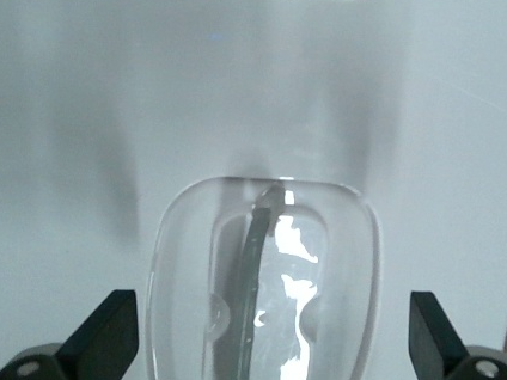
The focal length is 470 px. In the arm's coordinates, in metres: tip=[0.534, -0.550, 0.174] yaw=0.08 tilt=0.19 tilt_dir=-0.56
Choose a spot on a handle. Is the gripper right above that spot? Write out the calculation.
Handle: at (248, 296)
Spot straight below the gripper: (264, 256)
Offset right in the image: about -0.008 m
Offset up in the image: about -0.018 m
Image right, in the arm's axes = (cos(yaw), sin(yaw)) = (cos(0.08), sin(0.08)) = (0.997, 0.080)
Image up, in the arm's axes = (-sin(yaw), cos(yaw)) = (-0.080, 0.997)
Move = offset right * image right + offset up * image up = -0.008 * (0.997, 0.080) + (-0.018) * (-0.080, 0.997) = (-0.007, -0.019) m
New position = tip + move = (0.534, -0.550) + (-0.007, -0.019) = (0.527, -0.569) m
Length of the move = sqrt((-0.007)^2 + (-0.019)^2) = 0.02025 m
Lined up (within 0.02 m)? 0.02025 >= 0.02, so no
